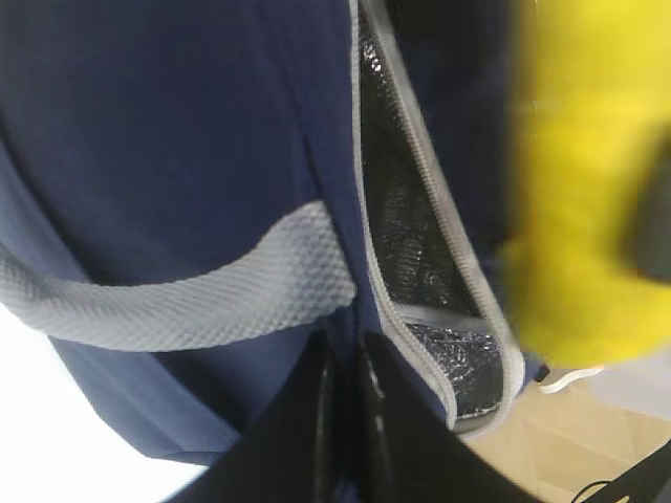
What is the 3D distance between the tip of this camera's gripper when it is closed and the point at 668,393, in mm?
1477

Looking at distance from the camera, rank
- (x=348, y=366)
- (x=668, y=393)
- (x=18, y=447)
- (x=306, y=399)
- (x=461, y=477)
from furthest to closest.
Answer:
(x=668, y=393), (x=18, y=447), (x=348, y=366), (x=306, y=399), (x=461, y=477)

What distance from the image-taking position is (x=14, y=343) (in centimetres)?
26.8

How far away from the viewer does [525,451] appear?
1.416m

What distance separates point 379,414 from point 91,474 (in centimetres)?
26.5

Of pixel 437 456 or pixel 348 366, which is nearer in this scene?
pixel 437 456

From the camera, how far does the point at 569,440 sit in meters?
1.479

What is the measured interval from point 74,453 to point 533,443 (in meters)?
1.411

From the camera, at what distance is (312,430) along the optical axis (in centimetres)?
7.8

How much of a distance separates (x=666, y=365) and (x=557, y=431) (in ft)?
1.271

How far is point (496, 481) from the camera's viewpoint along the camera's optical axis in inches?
2.54

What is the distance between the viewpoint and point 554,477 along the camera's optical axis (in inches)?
56.97

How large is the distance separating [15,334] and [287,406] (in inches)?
9.59

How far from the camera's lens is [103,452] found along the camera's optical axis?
0.940 ft

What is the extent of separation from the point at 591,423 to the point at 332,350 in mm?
1679

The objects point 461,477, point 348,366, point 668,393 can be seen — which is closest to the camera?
point 461,477

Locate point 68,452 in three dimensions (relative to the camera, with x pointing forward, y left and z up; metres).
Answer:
(0.279, 0.143, -0.117)

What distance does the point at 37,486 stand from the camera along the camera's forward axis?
27.2cm

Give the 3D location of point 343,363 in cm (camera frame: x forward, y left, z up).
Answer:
(10.9, -0.2, -2.7)

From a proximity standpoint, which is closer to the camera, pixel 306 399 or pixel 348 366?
pixel 306 399

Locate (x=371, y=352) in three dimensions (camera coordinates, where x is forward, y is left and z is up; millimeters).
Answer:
(104, -7, -24)

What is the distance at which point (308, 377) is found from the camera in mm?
94

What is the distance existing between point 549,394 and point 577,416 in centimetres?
12.6

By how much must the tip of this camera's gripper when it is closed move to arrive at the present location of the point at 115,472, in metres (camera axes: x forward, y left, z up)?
(0.169, 0.125, -0.097)

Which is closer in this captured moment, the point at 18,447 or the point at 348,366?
the point at 348,366

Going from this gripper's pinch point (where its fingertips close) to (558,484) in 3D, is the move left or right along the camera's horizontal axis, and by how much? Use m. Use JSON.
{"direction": "right", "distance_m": 0.618}

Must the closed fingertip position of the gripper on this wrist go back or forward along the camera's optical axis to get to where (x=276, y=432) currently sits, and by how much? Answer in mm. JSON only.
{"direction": "back", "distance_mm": 42}
